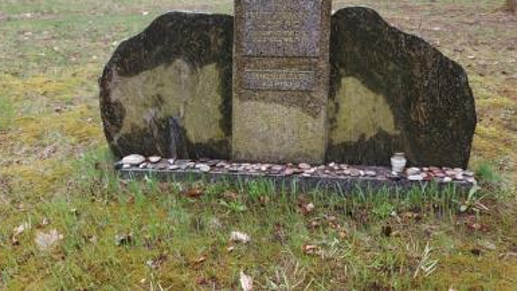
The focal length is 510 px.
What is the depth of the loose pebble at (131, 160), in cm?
419.5
